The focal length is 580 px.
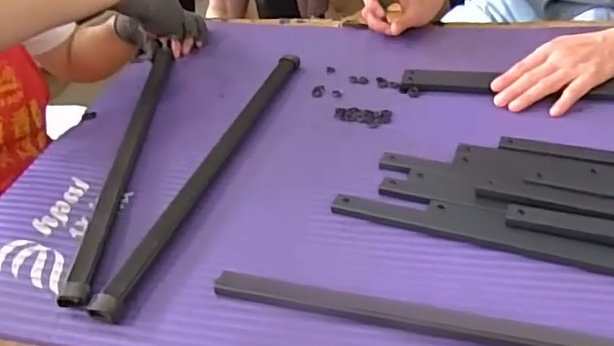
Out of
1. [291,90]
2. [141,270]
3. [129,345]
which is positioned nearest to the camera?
[129,345]

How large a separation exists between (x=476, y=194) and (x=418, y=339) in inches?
6.74

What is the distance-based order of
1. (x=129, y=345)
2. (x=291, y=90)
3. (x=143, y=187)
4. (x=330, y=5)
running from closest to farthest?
(x=129, y=345), (x=143, y=187), (x=291, y=90), (x=330, y=5)

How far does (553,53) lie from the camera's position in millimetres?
682

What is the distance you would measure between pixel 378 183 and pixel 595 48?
1.084 ft

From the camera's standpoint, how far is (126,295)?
0.458 m

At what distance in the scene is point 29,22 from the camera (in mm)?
609

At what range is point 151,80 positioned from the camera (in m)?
0.756

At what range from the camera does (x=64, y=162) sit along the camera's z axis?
0.637m

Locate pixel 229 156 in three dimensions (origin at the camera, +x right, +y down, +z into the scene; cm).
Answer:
(-8.1, -1.7, 61.1)

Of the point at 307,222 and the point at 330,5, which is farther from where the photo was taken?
the point at 330,5

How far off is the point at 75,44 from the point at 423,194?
2.348 ft

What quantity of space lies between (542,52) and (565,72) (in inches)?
1.49

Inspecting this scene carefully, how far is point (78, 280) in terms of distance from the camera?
0.468 m

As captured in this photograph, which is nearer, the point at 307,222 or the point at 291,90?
the point at 307,222

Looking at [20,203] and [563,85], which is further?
[563,85]

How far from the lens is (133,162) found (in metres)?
0.607

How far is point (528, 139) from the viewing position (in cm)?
62.2

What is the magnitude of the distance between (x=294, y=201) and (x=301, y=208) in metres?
0.012

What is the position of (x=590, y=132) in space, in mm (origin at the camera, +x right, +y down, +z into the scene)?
(312, -45, 643)

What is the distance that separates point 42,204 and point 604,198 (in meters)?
0.523

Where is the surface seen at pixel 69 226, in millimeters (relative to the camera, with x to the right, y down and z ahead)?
(-220, 49, 541)

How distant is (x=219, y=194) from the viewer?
558mm
